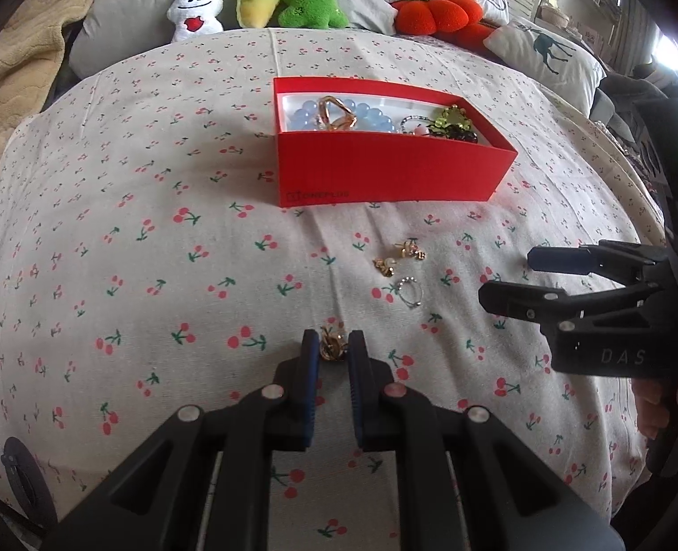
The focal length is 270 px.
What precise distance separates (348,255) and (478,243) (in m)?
0.096

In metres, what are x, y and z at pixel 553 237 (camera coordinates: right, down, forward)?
(0.194, -0.034, 0.189)

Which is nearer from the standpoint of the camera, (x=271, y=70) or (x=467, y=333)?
(x=467, y=333)

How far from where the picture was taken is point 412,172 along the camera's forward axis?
165mm

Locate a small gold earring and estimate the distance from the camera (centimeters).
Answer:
[331,345], 12.4 centimeters

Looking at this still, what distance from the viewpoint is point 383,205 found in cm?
18.3

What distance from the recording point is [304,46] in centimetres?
29.3

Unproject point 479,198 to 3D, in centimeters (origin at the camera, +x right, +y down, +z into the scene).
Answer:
(11.8, -6.3, 20.0)

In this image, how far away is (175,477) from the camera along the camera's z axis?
4.1 centimetres

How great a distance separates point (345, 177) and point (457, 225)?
87 mm

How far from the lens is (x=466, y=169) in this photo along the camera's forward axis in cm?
16.9

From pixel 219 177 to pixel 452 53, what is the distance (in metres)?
0.586

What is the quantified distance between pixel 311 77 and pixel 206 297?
175 mm

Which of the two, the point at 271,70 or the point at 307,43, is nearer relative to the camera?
the point at 271,70

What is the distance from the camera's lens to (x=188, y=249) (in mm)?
137

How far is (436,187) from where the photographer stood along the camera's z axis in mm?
181

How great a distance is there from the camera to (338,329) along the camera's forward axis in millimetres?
131

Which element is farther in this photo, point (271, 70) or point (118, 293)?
point (271, 70)
